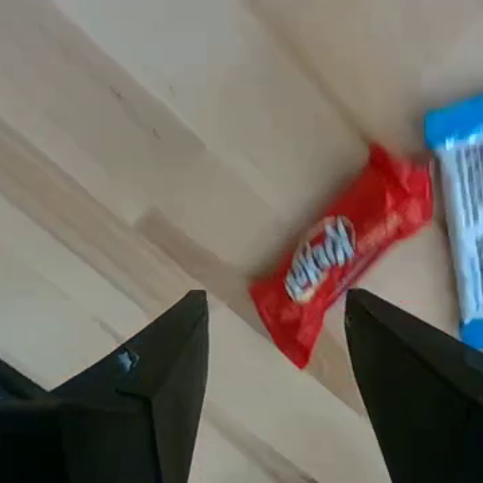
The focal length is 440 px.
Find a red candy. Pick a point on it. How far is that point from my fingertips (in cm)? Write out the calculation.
Where the fingertips would meet: at (289, 314), depth ≈ 10.9 cm
Red candy: at (379, 209), depth ≈ 13.7 cm
Ahead = object depth - fingertip depth = 13.7 - 10.9 = 2.8 cm
Right of the fingertips ≈ 3.1 cm
Down from the fingertips ≈ -2.8 cm
Total distance = √(ahead² + right² + down²) = √(2.8² + 3.1² + (-2.8)²) = 5.0 cm
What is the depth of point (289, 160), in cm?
15.3
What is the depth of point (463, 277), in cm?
15.7
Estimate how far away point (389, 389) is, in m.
0.084
